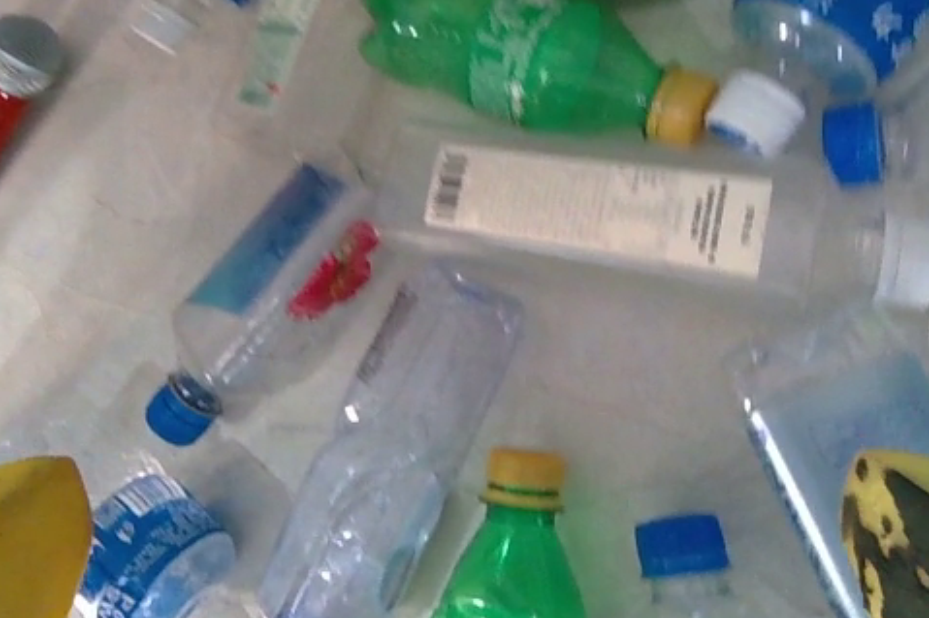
To stack the green bottle near <540, 59> on top of the white-labelled bottle near <720, 219>, which way across the picture must the green bottle near <540, 59> be moved, right or left? Return JSON. Answer: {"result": "right"}
A caption banner slides in from one edge of the photo. From which edge, bottom or top, must it come to cover the white-labelled bottle near <720, 219> before the green bottle near <540, 59>? Return JSON. Answer: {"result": "bottom"}
Sliding the green bottle near <540, 59> straight sideways in the image until it meets the white-labelled bottle near <720, 219>, which direction would it travel: right or left? Return JSON. Answer: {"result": "right"}
